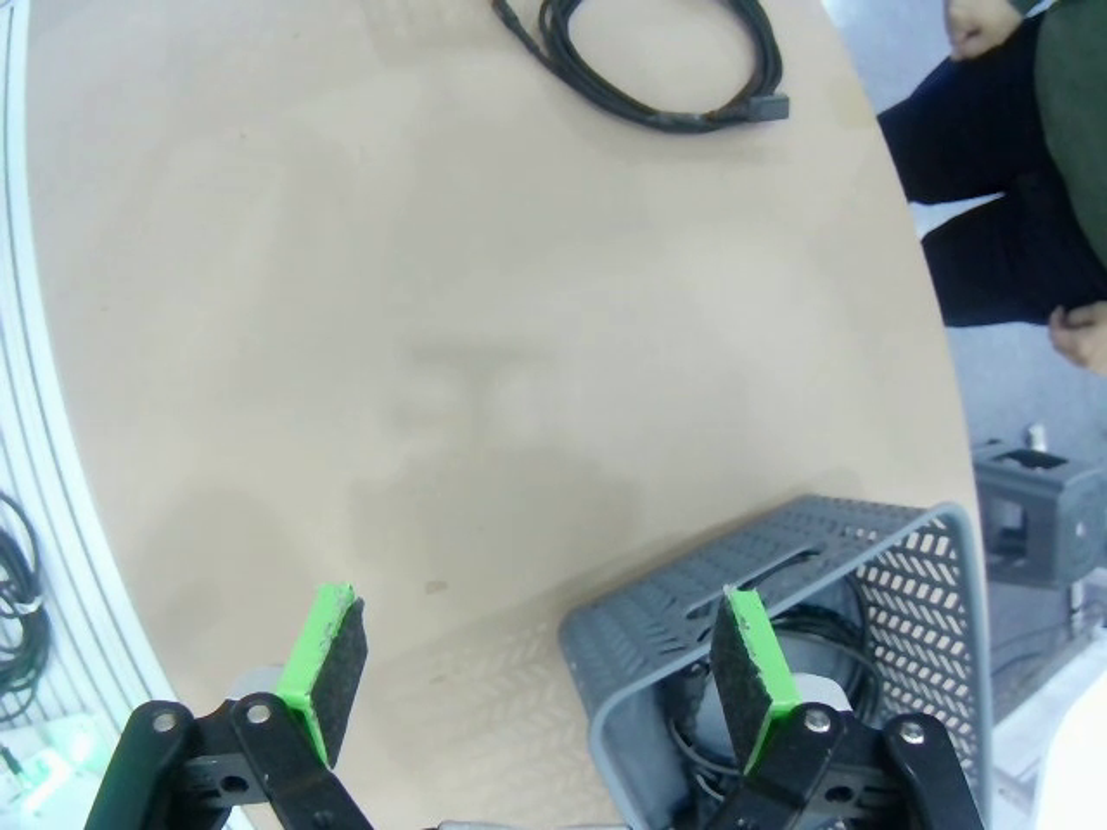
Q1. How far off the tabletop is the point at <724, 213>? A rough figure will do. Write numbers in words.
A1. Zero inches.

